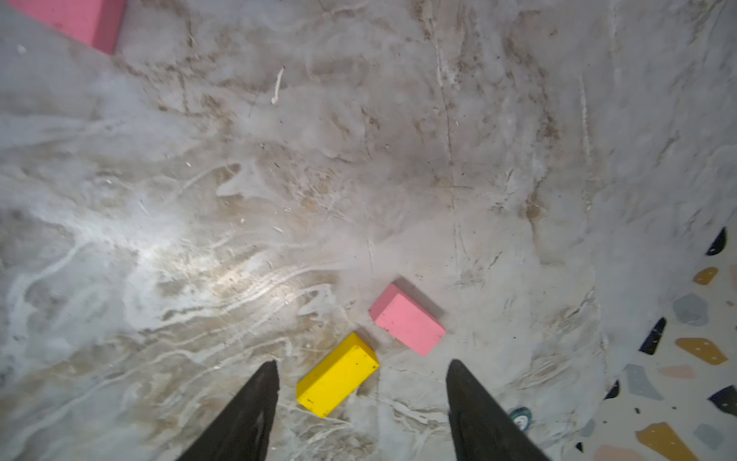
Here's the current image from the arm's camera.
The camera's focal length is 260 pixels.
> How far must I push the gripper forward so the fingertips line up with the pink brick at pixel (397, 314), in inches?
~3.3 inches
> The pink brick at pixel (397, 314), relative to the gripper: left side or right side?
right
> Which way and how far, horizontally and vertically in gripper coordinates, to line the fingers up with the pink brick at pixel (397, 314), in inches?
1.0 inches to the right, 2.1 inches down
